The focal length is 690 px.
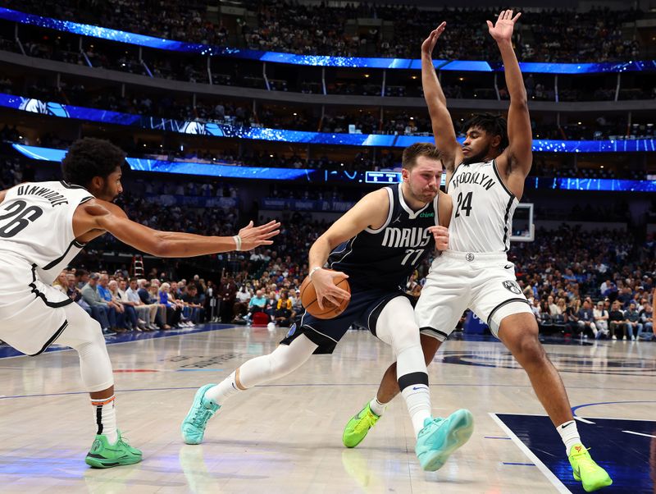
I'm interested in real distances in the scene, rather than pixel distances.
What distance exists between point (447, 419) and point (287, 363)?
1382 mm

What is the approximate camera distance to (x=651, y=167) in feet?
131

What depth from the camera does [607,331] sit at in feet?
67.3

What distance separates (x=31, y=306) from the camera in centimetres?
330

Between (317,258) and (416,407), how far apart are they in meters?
0.92

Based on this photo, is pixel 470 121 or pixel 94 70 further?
pixel 94 70

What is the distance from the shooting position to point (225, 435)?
4555 millimetres

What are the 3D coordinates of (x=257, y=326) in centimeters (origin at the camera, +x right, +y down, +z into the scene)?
(-211, 238, 2073)

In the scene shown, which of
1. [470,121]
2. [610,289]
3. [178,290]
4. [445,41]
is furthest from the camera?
[445,41]

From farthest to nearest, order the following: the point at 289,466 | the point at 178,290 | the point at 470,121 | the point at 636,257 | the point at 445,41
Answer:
the point at 445,41
the point at 636,257
the point at 178,290
the point at 470,121
the point at 289,466

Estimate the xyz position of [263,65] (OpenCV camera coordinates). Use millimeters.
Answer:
(-3918, -11055, 41875)

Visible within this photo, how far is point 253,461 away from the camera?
12.4 feet

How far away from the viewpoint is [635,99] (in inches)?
1518

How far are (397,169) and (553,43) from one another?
45.6 ft

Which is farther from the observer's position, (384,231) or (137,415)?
(137,415)

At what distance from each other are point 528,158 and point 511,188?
0.20 metres

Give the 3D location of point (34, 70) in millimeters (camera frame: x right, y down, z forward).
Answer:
(-15086, -9052, 35406)

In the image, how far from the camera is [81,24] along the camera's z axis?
118 ft

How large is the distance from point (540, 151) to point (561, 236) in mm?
5748

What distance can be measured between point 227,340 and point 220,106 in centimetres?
2801

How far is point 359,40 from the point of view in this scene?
139 feet

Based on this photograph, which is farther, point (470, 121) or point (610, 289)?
point (610, 289)

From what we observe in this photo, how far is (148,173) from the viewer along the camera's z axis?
38.6 metres
